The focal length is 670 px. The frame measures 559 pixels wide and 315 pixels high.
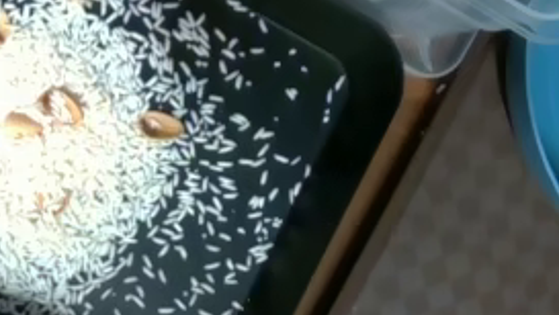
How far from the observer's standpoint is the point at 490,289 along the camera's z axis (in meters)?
0.33

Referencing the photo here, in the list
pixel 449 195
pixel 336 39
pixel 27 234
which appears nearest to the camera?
pixel 27 234

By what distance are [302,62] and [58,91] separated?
0.11m

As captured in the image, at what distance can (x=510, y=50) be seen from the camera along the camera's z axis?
309 millimetres

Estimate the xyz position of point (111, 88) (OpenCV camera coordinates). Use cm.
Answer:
(-7.2, -2.9, 28.5)

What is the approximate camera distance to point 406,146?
318mm

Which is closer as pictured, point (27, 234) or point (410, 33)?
point (27, 234)

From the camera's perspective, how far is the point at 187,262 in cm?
29.5

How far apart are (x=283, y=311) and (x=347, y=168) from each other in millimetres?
70

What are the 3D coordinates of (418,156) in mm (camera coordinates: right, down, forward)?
(65, 0, 316)

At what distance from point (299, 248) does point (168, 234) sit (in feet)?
0.19

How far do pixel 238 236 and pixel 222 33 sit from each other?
9.0 centimetres

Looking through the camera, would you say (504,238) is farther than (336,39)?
Yes

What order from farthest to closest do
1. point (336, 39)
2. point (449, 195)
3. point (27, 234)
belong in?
point (449, 195) > point (336, 39) > point (27, 234)

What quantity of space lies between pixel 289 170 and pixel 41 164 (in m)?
0.11

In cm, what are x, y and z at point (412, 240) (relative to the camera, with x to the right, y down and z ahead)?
(6.4, 4.0, 31.8)

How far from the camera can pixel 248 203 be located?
0.987ft

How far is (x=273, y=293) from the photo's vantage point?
296mm

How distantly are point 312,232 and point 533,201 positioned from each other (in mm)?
117

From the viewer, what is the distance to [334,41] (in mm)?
301

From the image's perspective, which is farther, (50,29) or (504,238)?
(504,238)

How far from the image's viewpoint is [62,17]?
11.02 inches

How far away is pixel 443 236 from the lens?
32.2cm
